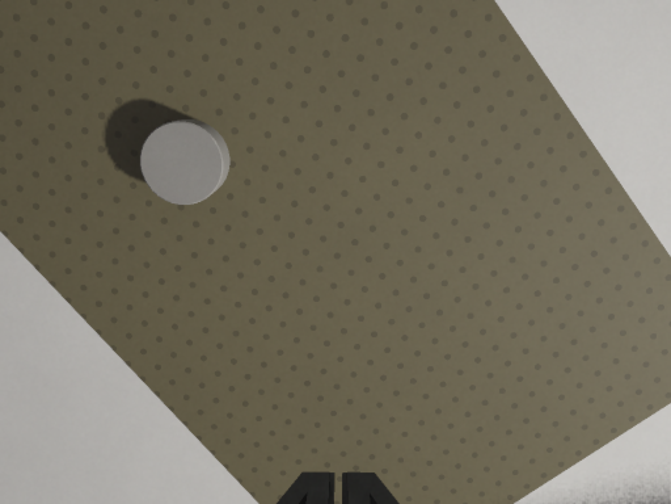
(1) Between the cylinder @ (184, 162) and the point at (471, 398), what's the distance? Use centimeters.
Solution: 23.7 cm
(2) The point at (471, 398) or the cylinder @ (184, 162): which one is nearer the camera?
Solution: the cylinder @ (184, 162)
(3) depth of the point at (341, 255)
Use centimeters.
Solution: 38.8 cm
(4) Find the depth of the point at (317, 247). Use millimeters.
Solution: 386 mm
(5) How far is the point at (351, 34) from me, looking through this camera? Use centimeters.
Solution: 35.4 cm
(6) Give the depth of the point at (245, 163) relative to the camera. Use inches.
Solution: 14.7 in
